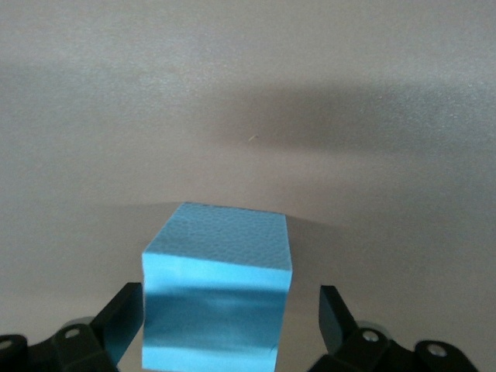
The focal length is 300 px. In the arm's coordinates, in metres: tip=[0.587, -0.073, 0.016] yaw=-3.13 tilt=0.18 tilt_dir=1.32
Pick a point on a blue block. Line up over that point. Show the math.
Blue block: at (218, 269)
Where the gripper would land: (231, 302)
Error right in the image ≈ 0.001 m
Error up in the image ≈ 0.044 m
Image right, in the arm's axes = (cos(yaw), sin(yaw)) = (cos(-3.13), sin(-3.13)) = (-1.000, -0.012)
Image up, in the arm's axes = (-sin(yaw), cos(yaw)) = (0.012, -1.000)
Move = error right · image right + error up · image up = 0.001 · (-1.000, -0.012) + 0.044 · (0.012, -1.000) = (0.000, -0.044) m
Goal = tip + move = (0.587, -0.073) + (0.000, -0.044) = (0.587, -0.117) m
Length of the move = √(0.000² + (-0.044)²) = 0.044 m
Lined up before the move (within 0.02 m)? 0.044 ≥ 0.02, so no
